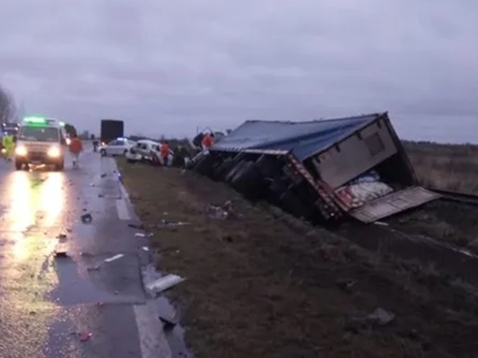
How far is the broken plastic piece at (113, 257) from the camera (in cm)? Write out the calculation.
Edges: (104, 261), (123, 254)
Physical size ≈ 28.5 cm
Apparent size = √((123 − 104)² + (261 − 254)²) = 20 px
Focal length ≈ 790 px
Distance = focal length × physical size / apparent size = 790 × 28.5 / 20 = 1125.8 cm
